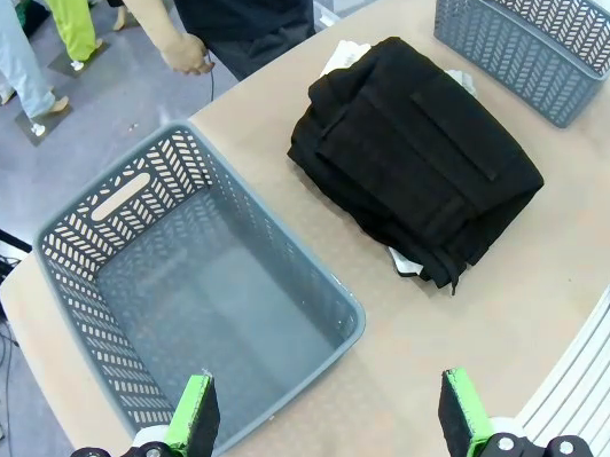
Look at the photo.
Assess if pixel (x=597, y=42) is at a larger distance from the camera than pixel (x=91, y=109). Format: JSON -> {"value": false}
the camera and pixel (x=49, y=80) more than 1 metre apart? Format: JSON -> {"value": true}
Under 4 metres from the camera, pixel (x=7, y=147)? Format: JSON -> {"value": true}
